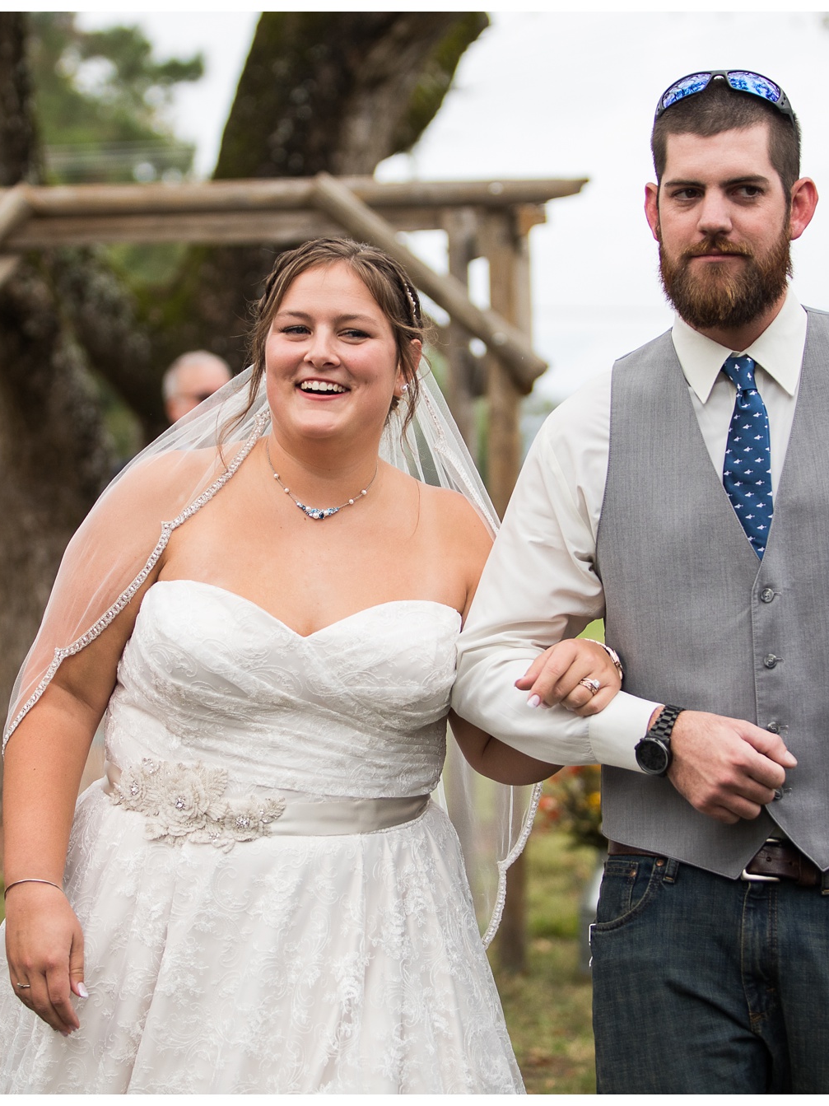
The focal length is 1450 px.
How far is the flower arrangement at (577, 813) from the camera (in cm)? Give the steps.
Opposite edges: (573, 766), (573, 846)
Real size ≈ 32.5 cm
Size in the image = 846 - 766 = 80 px
Depth = focal length · real size / size in the image = 1450 · 32.5 / 80 = 589.1 cm
